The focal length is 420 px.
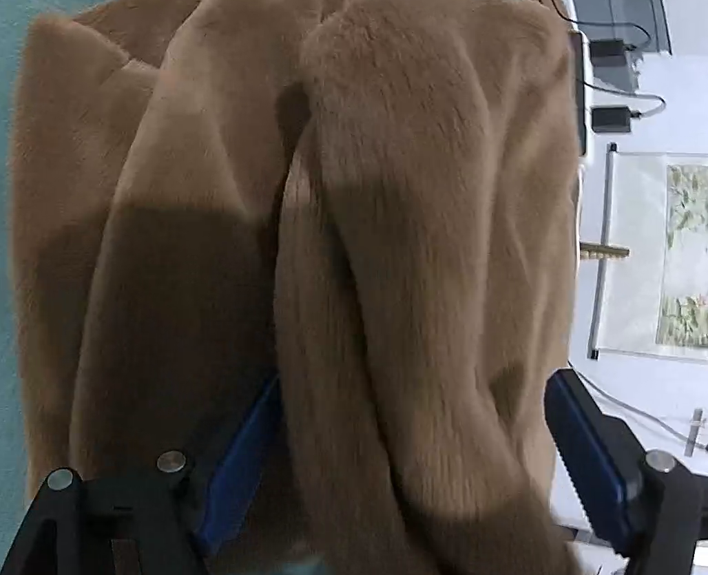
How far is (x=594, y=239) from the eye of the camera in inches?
52.91

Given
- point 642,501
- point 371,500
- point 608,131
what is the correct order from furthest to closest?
point 608,131
point 371,500
point 642,501

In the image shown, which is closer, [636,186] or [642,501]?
[642,501]

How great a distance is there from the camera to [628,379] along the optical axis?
1235 millimetres

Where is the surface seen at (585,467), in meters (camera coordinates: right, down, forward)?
(0.050, 0.041, 0.078)

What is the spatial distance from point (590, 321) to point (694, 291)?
40.4cm

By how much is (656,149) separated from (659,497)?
1642 mm

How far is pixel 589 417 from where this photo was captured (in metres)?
0.084

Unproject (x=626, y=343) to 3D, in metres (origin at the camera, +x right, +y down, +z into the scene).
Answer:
(0.937, 0.211, 1.247)

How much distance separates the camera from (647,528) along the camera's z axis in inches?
2.04

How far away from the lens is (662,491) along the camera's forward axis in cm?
5.7

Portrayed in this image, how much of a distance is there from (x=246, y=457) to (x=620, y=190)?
1.602 m

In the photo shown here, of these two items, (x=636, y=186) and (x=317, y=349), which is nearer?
(x=317, y=349)

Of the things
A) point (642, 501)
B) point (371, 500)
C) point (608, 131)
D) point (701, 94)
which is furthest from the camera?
point (701, 94)

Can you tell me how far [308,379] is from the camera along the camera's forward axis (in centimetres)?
9.3

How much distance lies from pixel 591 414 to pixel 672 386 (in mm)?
1500

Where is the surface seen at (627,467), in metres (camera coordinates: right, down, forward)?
(0.053, 0.037, 0.066)

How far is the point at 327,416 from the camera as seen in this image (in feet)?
0.300

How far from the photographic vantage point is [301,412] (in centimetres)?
9.3

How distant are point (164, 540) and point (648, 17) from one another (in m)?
2.135

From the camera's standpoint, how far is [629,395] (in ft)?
4.018

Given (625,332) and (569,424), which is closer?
(569,424)

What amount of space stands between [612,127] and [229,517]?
70.1cm
